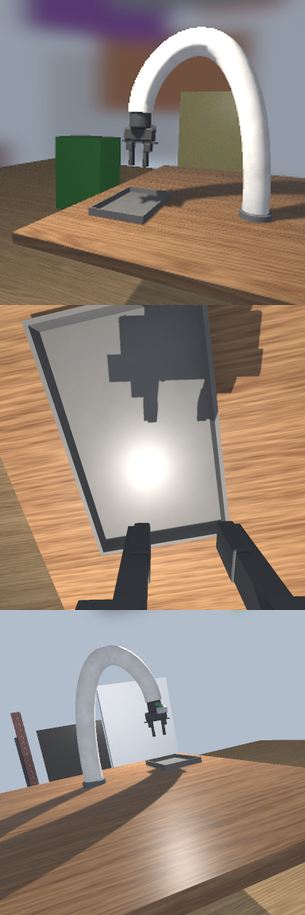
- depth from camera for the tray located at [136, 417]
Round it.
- 22 cm.
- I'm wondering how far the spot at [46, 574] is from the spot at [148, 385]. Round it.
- 147 cm.
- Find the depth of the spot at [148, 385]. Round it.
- 21 cm.
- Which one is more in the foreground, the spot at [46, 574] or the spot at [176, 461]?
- The spot at [176, 461].
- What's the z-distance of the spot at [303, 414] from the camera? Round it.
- 22 cm.
